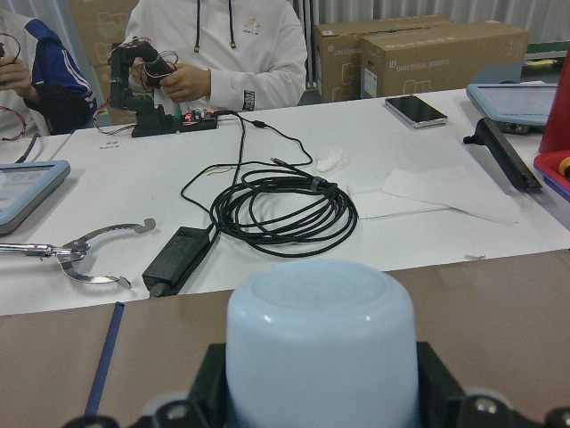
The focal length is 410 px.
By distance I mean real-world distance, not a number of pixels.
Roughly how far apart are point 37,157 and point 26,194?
25.0 cm

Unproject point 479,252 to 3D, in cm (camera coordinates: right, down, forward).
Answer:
(26.2, 5.3, 56.3)

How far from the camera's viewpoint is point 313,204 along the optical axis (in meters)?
0.644

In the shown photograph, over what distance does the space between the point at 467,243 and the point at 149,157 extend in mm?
637

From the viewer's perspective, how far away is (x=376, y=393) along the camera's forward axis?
0.360 ft

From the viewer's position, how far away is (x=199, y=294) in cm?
43.1

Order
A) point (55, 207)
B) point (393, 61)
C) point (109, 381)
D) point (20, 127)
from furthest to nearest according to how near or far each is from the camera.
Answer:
point (393, 61)
point (20, 127)
point (55, 207)
point (109, 381)

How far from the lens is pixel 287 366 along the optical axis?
10.6cm

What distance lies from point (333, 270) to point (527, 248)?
0.529m

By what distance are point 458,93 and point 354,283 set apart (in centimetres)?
104.0

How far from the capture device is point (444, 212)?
2.099ft

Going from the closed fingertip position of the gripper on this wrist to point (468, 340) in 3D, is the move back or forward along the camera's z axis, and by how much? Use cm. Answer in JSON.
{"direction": "forward", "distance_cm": 20.3}

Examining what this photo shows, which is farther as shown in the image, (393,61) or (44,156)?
(393,61)

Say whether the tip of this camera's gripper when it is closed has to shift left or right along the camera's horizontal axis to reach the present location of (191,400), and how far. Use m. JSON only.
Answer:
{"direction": "left", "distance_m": 0.038}

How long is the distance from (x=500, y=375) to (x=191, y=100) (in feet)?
3.363

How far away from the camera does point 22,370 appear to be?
0.371 m

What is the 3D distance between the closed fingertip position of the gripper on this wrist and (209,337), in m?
0.248

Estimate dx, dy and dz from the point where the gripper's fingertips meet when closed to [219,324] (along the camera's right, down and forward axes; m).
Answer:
(-0.077, 0.048, 0.239)

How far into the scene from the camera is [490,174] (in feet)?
2.351

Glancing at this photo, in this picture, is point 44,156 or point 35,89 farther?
point 35,89

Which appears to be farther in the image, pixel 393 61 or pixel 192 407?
pixel 393 61

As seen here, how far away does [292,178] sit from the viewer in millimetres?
725

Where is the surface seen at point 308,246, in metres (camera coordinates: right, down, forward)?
(0.031, 0.047, 0.597)

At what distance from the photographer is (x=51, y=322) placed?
1.364ft

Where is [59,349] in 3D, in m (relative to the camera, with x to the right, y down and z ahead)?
(-0.214, 0.127, 0.388)

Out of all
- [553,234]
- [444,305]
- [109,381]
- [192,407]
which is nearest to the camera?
[192,407]

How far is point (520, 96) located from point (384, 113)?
29.2 centimetres
